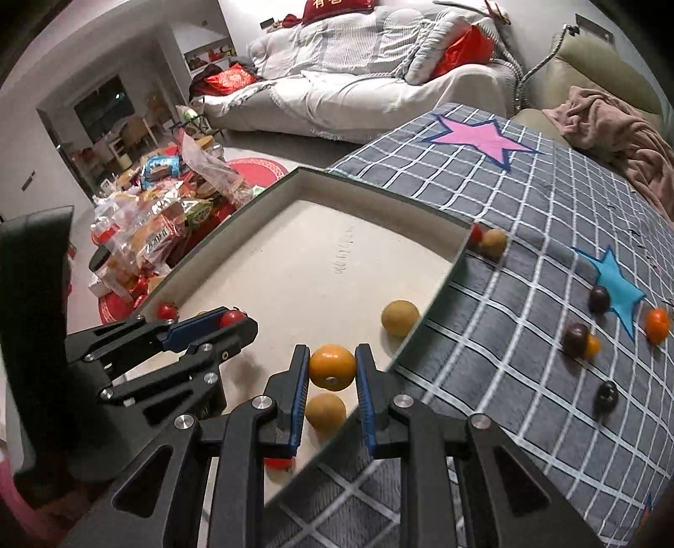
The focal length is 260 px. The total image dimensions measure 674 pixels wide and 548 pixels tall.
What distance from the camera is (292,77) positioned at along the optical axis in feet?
4.50

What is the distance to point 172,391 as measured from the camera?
9.0 centimetres

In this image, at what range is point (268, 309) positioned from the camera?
0.708ft

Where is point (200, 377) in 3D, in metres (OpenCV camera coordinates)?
(-0.059, 0.040, 0.102)

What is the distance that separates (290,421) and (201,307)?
19.7 centimetres

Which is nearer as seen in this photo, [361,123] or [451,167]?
[451,167]

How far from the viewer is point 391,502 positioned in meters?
0.12

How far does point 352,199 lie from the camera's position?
0.857 ft

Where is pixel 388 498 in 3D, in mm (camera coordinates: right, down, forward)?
(36, 133, 121)

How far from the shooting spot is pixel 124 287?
50.6cm

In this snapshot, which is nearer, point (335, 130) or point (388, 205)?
point (388, 205)

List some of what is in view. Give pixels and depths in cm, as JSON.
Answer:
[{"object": "orange tomato", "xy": [333, 367], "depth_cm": 10.5}, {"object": "checked cloth", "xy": [527, 236], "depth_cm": 20.2}]

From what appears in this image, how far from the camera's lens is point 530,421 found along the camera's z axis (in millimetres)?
123

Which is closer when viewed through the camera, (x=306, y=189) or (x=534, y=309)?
(x=534, y=309)

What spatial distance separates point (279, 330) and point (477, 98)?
0.93 meters

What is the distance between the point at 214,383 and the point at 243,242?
199 mm

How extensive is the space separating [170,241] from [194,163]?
18.5 centimetres

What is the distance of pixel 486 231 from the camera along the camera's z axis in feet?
0.70
